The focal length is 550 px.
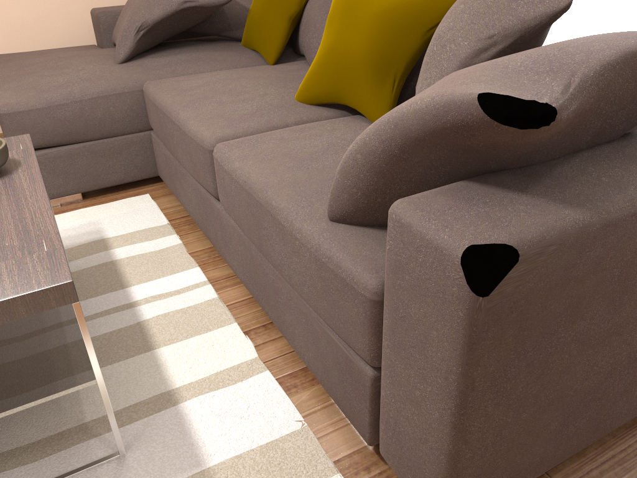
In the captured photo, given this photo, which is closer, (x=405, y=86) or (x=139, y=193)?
(x=405, y=86)

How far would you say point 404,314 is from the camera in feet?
3.47

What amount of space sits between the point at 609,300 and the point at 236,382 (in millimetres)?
1056

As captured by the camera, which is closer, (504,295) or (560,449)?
(504,295)

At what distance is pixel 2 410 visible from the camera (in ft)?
4.07

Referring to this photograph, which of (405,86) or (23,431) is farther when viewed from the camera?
(405,86)

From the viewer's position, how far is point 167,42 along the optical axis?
11.2 feet

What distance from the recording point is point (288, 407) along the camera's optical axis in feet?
5.15

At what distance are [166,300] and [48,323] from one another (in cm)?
56

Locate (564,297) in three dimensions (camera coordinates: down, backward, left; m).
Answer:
(0.10, -0.98, -0.44)

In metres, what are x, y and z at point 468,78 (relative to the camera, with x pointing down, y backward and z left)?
(-0.30, -1.02, -0.28)

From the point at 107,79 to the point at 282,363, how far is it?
5.73 feet

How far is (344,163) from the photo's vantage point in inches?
49.4

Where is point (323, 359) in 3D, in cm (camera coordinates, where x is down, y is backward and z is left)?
(33, -149, -1)

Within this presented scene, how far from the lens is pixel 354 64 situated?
1938 millimetres

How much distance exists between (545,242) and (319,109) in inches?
55.9

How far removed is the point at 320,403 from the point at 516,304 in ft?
2.73

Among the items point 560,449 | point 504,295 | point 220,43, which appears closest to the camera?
point 504,295

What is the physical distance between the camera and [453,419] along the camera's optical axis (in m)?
1.01

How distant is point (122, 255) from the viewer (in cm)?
232

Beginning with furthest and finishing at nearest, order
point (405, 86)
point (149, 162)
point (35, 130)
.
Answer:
point (149, 162) > point (35, 130) > point (405, 86)

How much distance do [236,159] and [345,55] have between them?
58 cm

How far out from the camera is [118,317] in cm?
196
